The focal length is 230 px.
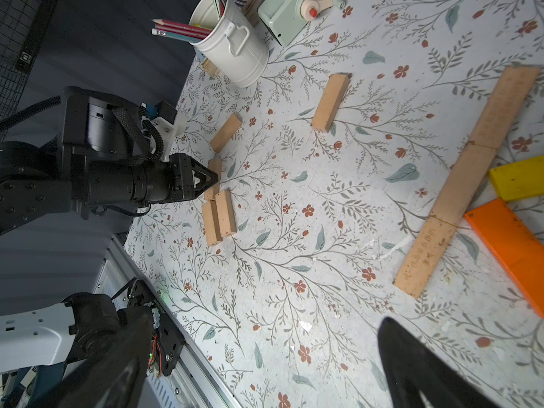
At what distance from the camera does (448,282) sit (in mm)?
228

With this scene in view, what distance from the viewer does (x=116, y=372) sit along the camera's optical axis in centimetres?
7.4

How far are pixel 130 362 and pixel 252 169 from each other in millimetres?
335

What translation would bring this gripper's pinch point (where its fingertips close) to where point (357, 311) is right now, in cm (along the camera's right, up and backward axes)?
(10.0, -6.5, -17.1)

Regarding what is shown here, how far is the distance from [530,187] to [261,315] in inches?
12.44

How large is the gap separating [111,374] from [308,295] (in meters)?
0.257

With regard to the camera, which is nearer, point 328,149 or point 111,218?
point 328,149

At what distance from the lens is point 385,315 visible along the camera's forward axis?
0.252 meters

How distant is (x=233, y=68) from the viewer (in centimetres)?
39.3

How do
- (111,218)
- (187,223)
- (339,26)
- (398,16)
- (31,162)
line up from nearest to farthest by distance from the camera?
(31,162) < (398,16) < (339,26) < (187,223) < (111,218)

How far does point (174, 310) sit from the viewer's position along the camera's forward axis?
17.29 inches

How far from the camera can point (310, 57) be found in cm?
37.2

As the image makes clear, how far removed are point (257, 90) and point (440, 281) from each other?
0.387 metres

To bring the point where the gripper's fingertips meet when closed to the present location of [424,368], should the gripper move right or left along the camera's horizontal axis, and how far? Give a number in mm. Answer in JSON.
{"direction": "right", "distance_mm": 48}

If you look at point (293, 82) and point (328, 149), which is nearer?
point (328, 149)

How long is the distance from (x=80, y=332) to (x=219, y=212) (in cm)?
26.0

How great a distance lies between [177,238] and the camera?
1.572ft

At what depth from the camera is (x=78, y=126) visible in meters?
0.217

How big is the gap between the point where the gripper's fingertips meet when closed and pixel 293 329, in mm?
235

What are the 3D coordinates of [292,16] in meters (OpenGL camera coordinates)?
(0.033, 0.282, -0.365)

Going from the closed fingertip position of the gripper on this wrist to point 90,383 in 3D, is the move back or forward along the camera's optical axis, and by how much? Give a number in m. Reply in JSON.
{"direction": "back", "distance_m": 0.032}

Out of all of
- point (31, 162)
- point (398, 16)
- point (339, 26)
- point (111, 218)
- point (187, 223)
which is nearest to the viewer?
point (31, 162)

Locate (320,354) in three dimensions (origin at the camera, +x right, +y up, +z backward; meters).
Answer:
(0.058, -0.169, -0.281)

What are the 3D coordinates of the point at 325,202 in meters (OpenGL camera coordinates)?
(0.072, 0.003, -0.312)

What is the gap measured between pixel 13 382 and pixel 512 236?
44.82 inches

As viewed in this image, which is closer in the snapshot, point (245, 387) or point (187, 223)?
point (245, 387)

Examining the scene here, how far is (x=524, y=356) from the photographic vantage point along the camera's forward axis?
0.638 feet
